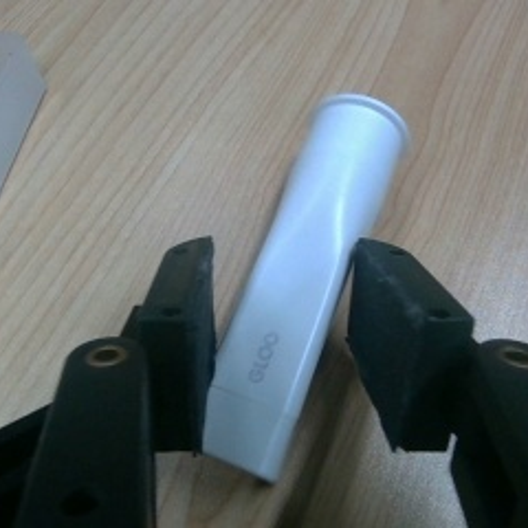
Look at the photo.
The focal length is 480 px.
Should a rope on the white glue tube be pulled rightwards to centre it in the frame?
No

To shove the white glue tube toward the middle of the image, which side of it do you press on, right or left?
Right

